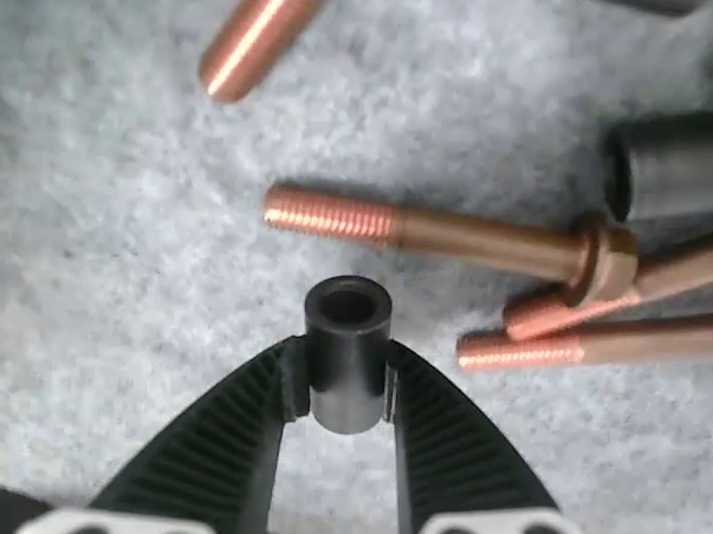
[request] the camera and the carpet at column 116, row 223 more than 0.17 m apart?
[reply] no
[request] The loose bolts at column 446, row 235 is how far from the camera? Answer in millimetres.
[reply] 110 mm
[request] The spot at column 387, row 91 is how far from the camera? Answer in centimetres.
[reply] 10.1 cm
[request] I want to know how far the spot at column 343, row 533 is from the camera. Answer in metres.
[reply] 0.222 m
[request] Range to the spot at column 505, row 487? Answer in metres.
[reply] 0.084 m
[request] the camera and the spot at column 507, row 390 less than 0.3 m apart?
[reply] yes
